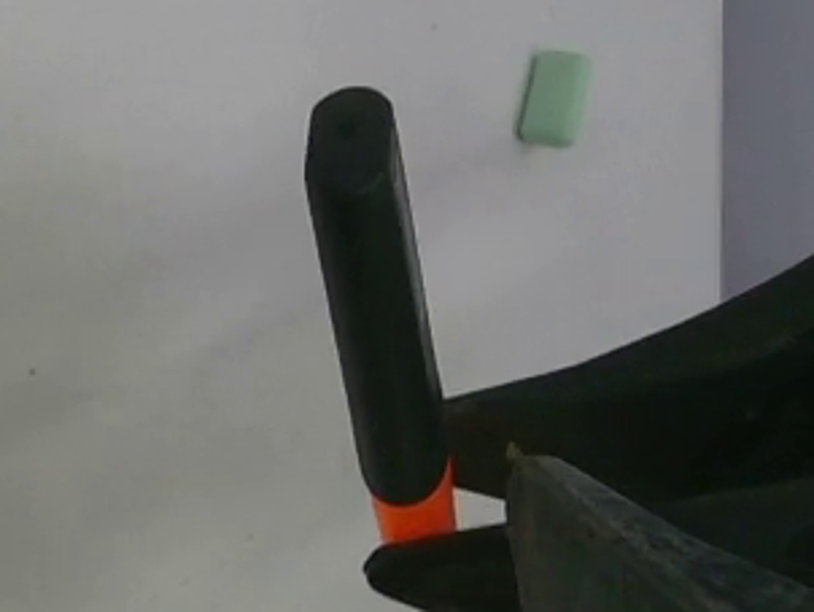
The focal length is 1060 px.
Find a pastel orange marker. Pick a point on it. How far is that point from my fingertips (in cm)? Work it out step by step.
Where the fingertips would meet: pixel (219, 475), depth ≈ 14.9 cm
Pastel orange marker: pixel (357, 195), depth ≈ 13.9 cm
Ahead = object depth − fingertip depth = 13.9 − 14.9 = -1.0 cm
Right of the fingertips ≈ 1.9 cm
Down from the fingertips ≈ -3.8 cm
Straight-line distance = √(ahead² + right² + down²) = √((-1.0)² + 1.9² + (-3.8)²) = 4.4 cm
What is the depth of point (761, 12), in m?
0.639
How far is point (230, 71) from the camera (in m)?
0.324
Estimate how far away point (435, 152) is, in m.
0.406
